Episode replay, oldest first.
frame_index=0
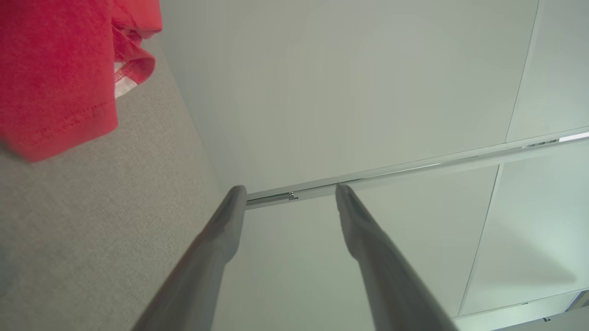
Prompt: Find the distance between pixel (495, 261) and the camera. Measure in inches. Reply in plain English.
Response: Approximately 34.3 inches.

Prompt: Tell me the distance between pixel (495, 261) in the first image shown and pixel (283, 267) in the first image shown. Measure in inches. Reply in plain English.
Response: roughly 33.2 inches

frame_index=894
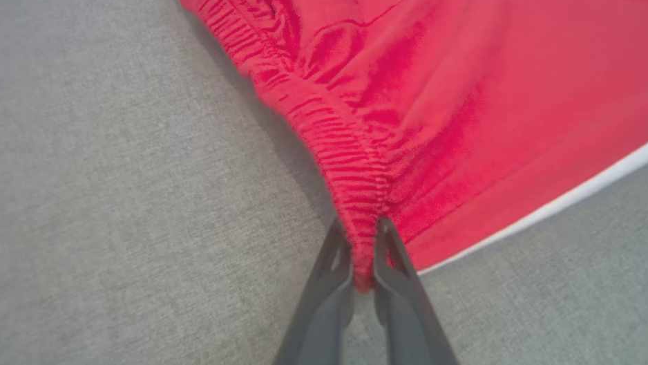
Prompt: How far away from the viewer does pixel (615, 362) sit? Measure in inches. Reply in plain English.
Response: Roughly 4.9 inches from the viewpoint.

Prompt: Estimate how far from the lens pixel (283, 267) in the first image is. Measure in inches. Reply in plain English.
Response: It's roughly 33.4 inches from the lens.

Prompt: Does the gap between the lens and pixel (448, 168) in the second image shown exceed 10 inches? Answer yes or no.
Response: No

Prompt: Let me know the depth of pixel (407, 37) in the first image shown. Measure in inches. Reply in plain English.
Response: The camera is 20.9 inches from pixel (407, 37) in the first image shown.

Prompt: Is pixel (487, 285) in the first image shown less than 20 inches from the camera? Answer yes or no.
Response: No

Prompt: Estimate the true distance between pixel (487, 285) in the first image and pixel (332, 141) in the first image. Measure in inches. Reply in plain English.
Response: They're about 38.0 inches apart.

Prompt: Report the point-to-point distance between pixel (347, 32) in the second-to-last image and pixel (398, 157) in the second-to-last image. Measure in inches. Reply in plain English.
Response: I'd say 14.7 inches.

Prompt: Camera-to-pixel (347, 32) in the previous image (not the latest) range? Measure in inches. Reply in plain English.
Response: 20.9 inches.

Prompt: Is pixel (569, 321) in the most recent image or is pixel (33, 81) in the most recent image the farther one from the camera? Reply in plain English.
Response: That would be pixel (33, 81) in the most recent image.

